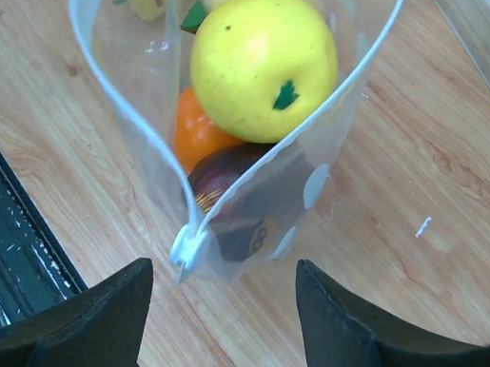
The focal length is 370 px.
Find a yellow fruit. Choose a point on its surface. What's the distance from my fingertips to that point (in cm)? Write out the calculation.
Where the fingertips would meet: pixel (222, 268), depth ~ 14.9 cm
Yellow fruit: pixel (259, 42), depth ~ 17.3 cm
Forward = object depth - fingertip depth = 17.3 - 14.9 = 2.4 cm
Right of the fingertips ~ 1.6 cm
Down from the fingertips ~ -10.3 cm
Total distance = sqrt(forward**2 + right**2 + down**2) = sqrt(2.4**2 + 1.6**2 + (-10.3)**2) = 10.7 cm
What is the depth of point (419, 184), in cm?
37.5
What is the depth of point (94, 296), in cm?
10.1
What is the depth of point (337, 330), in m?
0.088
